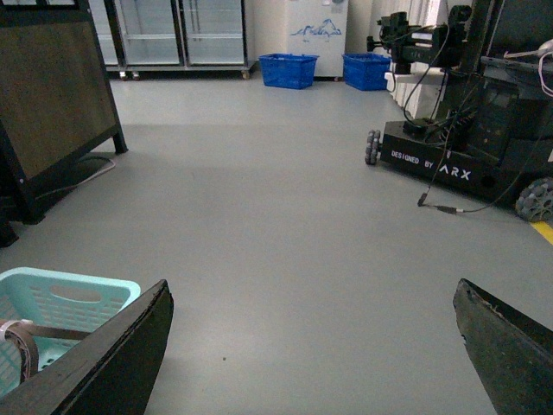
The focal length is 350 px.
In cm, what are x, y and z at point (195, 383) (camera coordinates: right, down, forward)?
(-15.7, 33.4, 66.4)

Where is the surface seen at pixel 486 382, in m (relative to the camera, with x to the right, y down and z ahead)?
(0.052, 0.042, 0.084)

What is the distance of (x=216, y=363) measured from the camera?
2.317 feet

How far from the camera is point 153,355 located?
0.09 m

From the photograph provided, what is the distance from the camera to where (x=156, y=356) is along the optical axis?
0.09 meters

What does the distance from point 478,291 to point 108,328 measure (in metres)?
0.09

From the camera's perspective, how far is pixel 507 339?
0.08 meters

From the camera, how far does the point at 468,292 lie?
9.6cm

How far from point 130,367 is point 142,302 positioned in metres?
0.02

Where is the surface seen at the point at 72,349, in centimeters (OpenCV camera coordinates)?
(-3.9, 2.7, 6.6)

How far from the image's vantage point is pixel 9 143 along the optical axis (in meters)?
1.03

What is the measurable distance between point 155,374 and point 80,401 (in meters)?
0.03

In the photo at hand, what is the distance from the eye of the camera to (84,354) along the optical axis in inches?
2.56

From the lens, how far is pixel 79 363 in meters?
0.06

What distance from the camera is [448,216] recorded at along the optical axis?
118.3 cm
